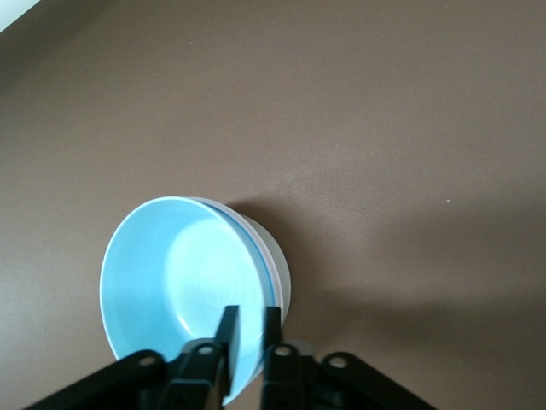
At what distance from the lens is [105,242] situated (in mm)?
291

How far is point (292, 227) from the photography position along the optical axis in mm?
225

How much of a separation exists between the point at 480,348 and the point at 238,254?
0.506 feet

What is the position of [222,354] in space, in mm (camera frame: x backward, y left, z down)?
(-120, 19, 54)

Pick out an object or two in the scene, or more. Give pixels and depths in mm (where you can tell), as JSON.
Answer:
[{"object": "white bowl", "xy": [279, 272]}, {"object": "blue bowl", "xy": [175, 278], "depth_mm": 243}]

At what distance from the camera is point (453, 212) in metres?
0.188

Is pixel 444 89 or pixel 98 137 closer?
pixel 444 89

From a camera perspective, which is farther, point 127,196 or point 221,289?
point 127,196

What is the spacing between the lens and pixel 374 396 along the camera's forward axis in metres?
0.094

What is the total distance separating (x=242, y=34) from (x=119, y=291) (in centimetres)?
19.9

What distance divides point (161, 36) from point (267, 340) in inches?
9.98

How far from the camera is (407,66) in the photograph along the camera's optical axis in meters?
0.197

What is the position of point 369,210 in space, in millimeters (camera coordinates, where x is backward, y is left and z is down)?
(-206, -59, 3)

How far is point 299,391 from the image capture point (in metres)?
0.091

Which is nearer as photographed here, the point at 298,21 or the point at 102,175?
the point at 298,21

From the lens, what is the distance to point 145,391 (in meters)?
0.104

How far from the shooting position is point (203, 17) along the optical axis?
253 millimetres

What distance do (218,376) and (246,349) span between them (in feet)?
0.348
